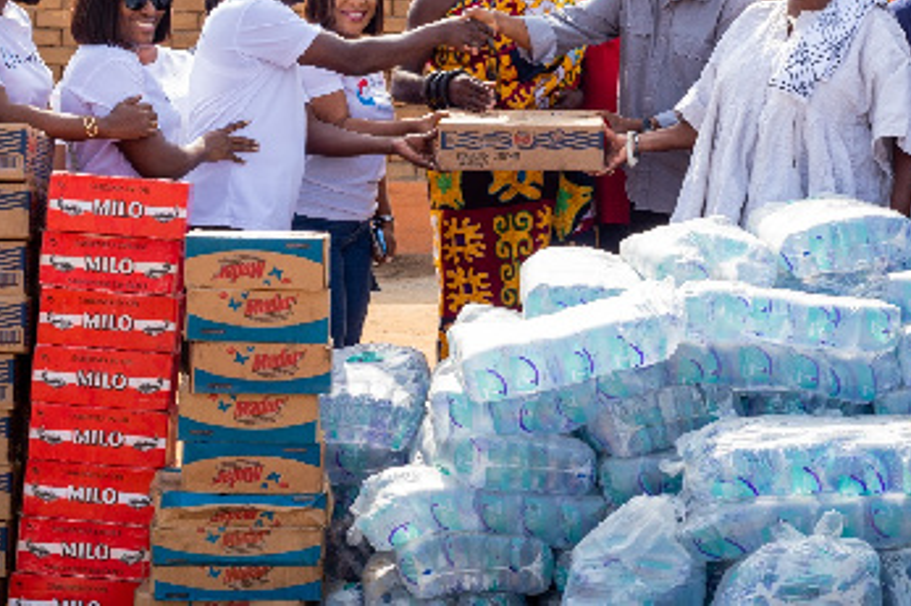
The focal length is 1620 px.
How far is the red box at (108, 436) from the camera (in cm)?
429.3
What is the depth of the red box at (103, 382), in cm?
428.9
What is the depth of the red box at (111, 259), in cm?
428.9
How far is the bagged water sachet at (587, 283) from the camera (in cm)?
441.8
